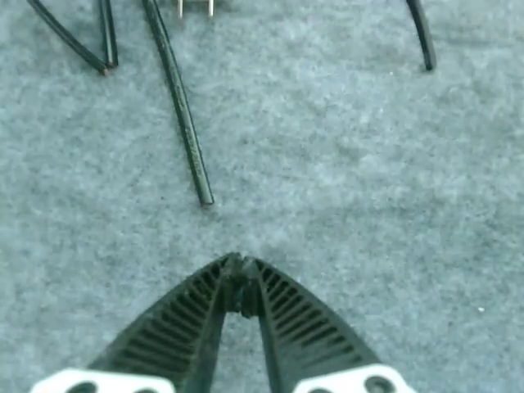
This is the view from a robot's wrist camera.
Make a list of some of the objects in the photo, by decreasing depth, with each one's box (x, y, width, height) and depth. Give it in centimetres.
1. black wire: [406, 0, 30, 70]; 15.6 cm
2. black wire: [100, 0, 18, 68]; 14.9 cm
3. black wire: [142, 0, 72, 206]; 14.8 cm
4. black wire: [28, 0, 80, 75]; 14.6 cm

